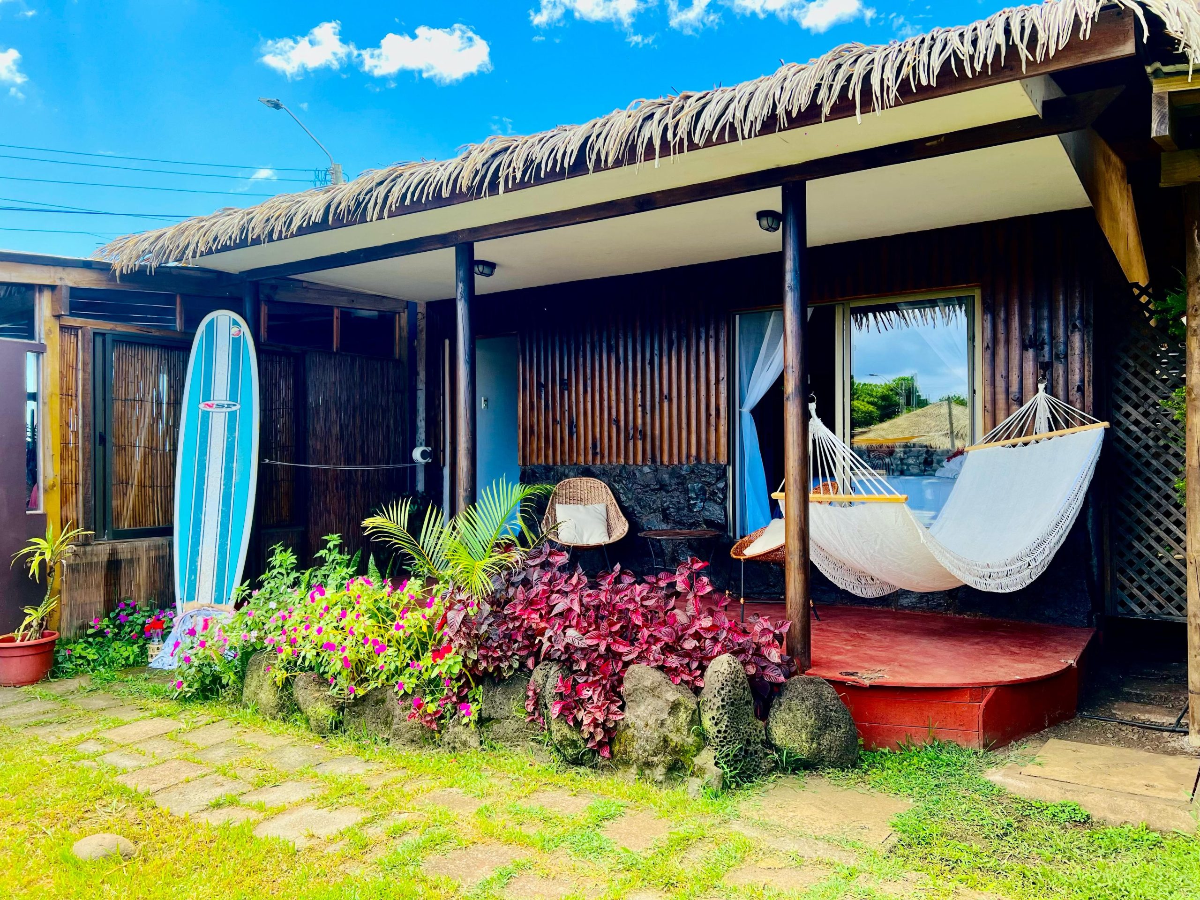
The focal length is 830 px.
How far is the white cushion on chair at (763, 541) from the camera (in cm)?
402.0
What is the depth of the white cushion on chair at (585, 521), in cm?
549.6
